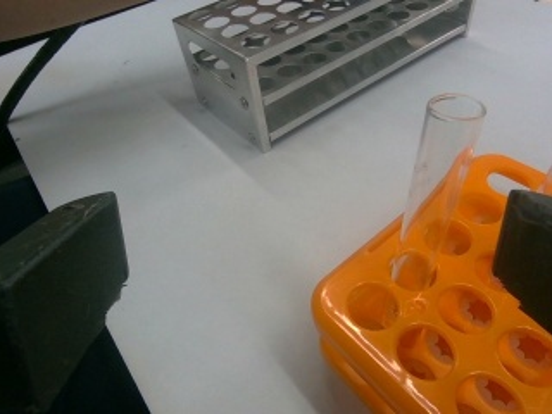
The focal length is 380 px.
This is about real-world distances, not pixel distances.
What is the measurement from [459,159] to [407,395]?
7.3 centimetres

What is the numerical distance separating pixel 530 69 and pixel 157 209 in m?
0.32

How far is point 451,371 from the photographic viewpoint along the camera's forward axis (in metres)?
0.12

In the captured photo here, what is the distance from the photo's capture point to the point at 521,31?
0.35m

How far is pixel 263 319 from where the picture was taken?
188 mm

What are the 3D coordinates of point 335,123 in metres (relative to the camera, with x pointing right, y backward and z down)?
(0.046, -0.289, -0.065)

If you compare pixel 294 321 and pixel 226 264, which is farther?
pixel 226 264

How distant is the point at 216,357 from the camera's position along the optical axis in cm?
17.8

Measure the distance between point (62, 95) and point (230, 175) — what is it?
0.23 meters

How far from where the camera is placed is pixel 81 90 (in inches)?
14.86

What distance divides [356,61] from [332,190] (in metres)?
0.12

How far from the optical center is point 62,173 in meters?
0.29

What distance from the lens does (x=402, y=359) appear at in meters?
0.12

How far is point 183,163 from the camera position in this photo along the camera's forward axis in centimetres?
28.1

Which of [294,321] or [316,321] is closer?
[316,321]

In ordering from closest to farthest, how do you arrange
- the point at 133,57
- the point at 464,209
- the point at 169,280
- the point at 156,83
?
the point at 464,209 → the point at 169,280 → the point at 156,83 → the point at 133,57

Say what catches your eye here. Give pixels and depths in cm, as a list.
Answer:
- metal rack [323, 52]: 26.9 cm

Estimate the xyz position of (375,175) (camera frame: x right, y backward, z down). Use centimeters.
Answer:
(6.6, -24.7, -2.1)
